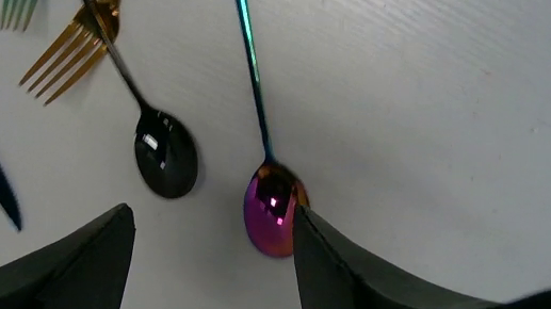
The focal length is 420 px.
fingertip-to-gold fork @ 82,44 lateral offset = 8.2 centimeters to the left
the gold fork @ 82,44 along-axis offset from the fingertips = 13.0 centimeters
